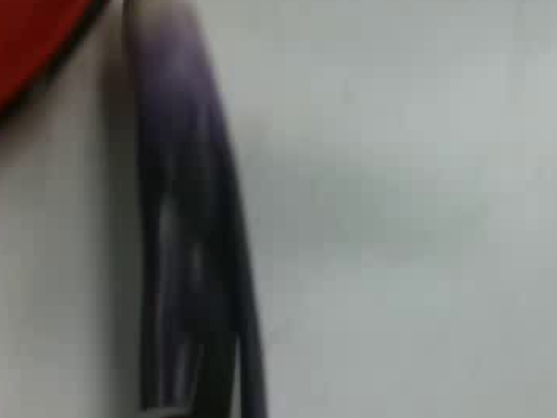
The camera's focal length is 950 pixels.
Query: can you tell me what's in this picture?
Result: it's a blurry close-up of a long, shiny dark purple object that looks like an eggplant on a pale surface, with part of something red with a dark edge in the top left corner.
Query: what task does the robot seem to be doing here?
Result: it's hard to be sure from one blurry frame, but it may be handling or moving in on a long dark object.
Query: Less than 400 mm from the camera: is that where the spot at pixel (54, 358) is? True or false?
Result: true
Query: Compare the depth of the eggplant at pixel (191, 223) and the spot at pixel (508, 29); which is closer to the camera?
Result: the eggplant at pixel (191, 223)
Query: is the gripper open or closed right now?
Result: can't tell, since no gripper fingers are clearly visible in this blurry shot.
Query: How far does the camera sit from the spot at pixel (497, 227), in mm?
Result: 306 mm
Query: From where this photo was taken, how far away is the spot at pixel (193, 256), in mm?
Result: 264 mm
